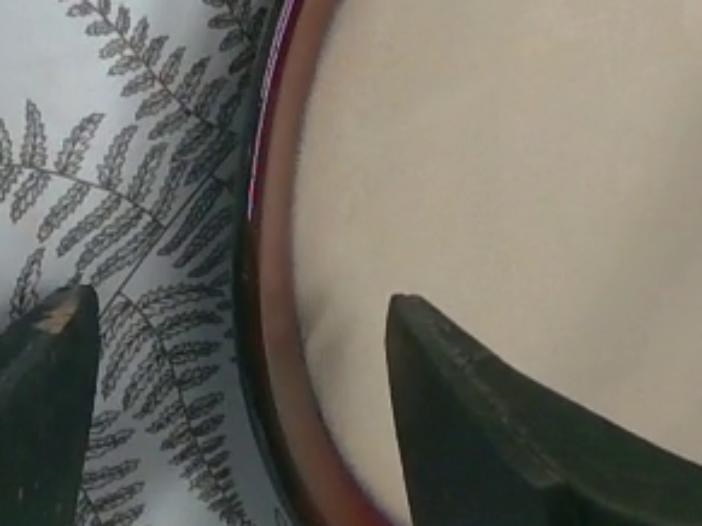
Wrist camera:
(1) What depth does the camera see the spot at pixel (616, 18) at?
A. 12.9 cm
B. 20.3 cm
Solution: B. 20.3 cm
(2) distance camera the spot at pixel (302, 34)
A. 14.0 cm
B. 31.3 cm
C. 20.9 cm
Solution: A. 14.0 cm
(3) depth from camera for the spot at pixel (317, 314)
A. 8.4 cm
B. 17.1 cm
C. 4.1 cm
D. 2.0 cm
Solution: B. 17.1 cm
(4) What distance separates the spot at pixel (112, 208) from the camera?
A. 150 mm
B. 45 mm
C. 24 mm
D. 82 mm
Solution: A. 150 mm
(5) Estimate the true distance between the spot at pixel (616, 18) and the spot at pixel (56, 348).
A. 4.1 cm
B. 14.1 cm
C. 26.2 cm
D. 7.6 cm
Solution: B. 14.1 cm
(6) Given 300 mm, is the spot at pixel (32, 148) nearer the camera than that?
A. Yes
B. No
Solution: A. Yes
